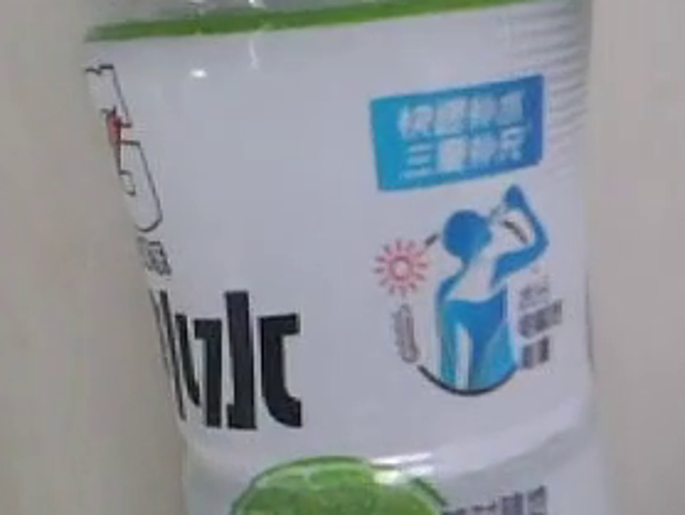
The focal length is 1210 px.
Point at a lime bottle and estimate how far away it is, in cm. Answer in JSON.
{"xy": [353, 301], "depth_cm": 13.7}
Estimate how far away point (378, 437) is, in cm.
14.0
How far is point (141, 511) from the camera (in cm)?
20.8
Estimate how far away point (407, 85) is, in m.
0.132
